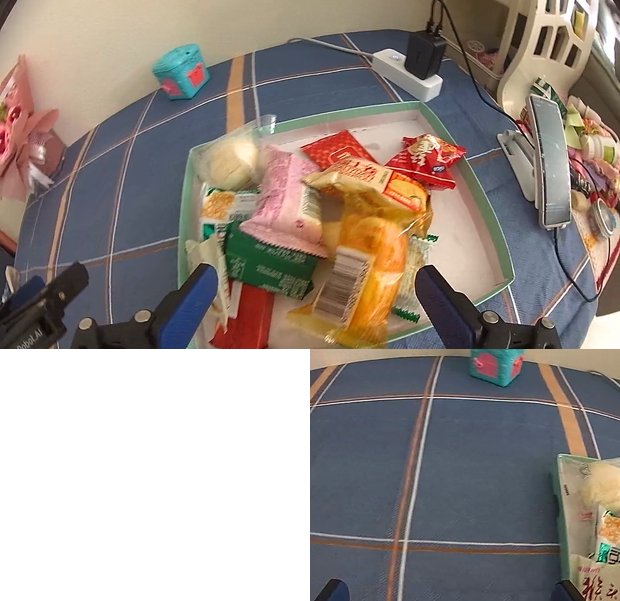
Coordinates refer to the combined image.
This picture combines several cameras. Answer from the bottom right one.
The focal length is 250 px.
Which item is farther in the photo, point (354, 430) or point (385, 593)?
point (354, 430)

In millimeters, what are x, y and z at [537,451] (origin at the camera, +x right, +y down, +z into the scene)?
(91, -31, 312)

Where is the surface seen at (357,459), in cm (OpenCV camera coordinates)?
(-13.1, -2.2, 29.4)

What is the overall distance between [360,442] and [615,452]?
0.356 m

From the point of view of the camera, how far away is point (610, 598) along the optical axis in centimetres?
16.1

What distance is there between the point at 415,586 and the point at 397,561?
0.099ft

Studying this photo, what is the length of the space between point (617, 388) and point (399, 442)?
0.455 meters

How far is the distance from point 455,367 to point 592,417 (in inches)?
9.92

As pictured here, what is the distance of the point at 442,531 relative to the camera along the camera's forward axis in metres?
0.242

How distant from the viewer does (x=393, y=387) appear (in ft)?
1.278

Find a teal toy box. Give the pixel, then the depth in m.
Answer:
[497, 353], 0.359 m

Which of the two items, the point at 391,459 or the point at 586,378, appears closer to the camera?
the point at 391,459

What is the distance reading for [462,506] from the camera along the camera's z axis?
0.854 ft

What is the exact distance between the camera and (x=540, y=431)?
33.4 cm

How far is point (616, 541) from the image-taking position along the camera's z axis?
203mm

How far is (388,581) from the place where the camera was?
0.208 m

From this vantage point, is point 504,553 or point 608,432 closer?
point 504,553

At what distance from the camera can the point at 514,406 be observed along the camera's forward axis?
364mm
